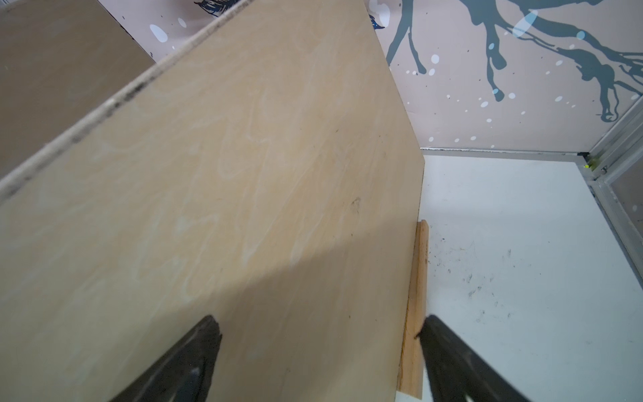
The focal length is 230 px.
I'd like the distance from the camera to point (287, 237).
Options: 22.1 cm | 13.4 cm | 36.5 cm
13.4 cm
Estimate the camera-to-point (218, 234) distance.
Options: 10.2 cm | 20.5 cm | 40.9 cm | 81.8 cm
10.2 cm
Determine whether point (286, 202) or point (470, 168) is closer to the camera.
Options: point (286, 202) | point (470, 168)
point (286, 202)
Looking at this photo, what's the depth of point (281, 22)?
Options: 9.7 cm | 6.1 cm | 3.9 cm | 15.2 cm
15.2 cm
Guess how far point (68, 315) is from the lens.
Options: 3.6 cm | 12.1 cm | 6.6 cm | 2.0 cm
6.6 cm
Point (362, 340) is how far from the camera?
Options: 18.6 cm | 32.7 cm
18.6 cm
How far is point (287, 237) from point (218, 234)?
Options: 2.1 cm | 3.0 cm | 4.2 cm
4.2 cm
